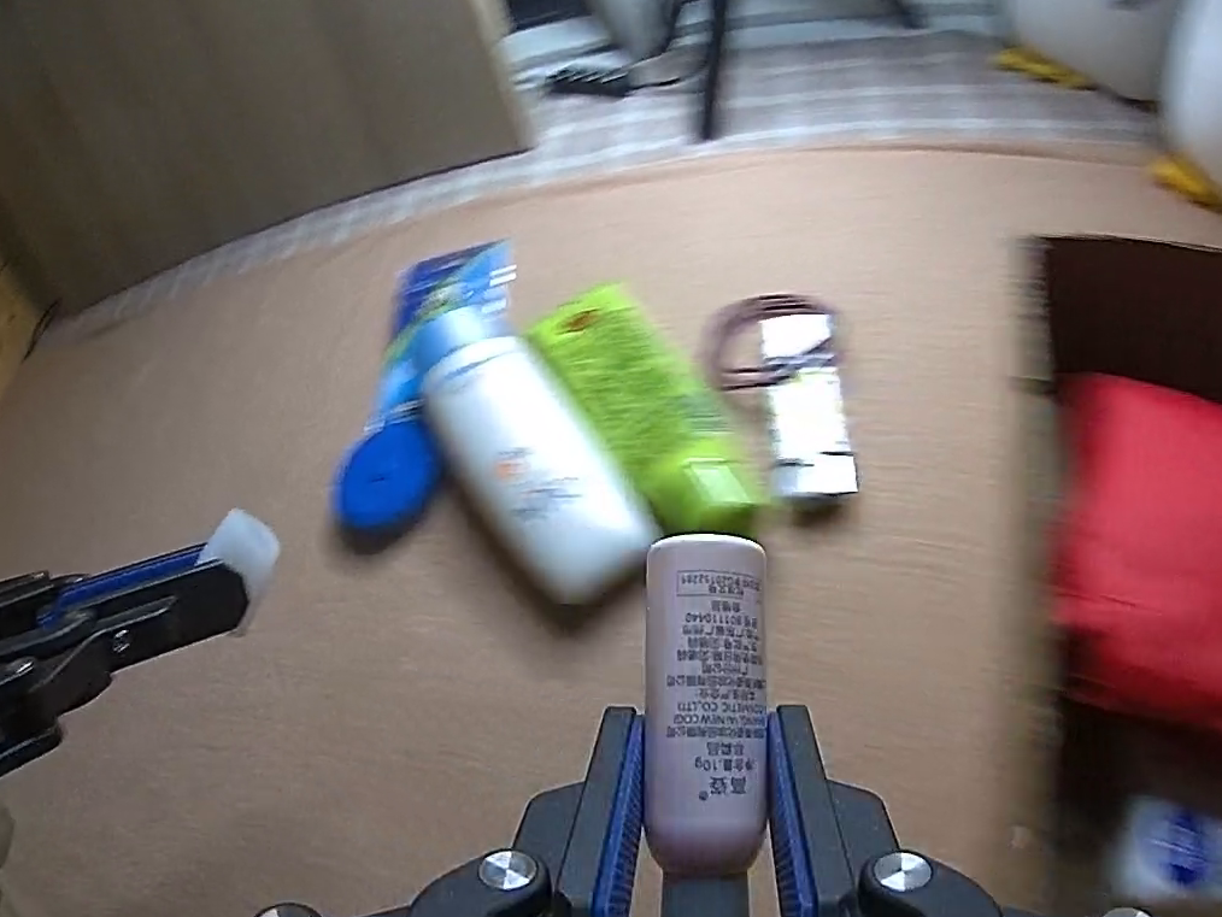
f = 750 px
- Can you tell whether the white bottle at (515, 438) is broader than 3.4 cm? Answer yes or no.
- Yes
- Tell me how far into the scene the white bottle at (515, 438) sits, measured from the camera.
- Close to 25.8 cm.
